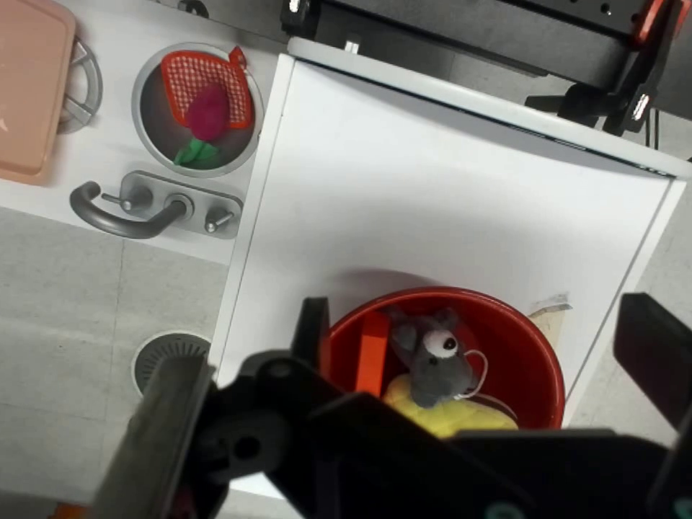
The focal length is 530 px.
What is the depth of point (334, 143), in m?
0.314
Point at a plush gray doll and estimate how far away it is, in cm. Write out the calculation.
Position in the image: (427, 347)
Opposite edges: (420, 315), (444, 400)
Apparent size = √((444 − 420)² + (400 − 315)²) = 88 px
True size ≈ 5.3 cm
Distance from the camera = focal length × true size ÷ apparent size = 530 × 5.3 ÷ 88 = 31.9 cm
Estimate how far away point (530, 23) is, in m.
0.411
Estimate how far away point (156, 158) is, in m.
0.682
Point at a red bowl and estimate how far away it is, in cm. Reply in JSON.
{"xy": [522, 383], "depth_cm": 33.5}
